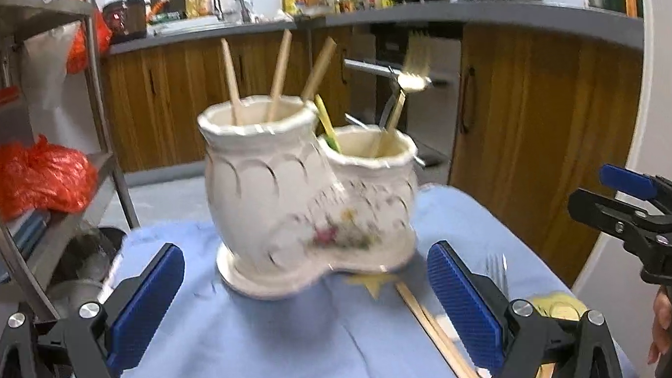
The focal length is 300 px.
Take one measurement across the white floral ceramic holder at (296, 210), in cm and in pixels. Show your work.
Actual span ≈ 14.0 cm
Opposite edges: (302, 101), (323, 273)
Span in pixels = √((323 − 302)² + (273 − 101)²) = 173 px
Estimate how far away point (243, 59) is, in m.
1.435
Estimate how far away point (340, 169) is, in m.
0.215
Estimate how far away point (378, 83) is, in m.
0.940
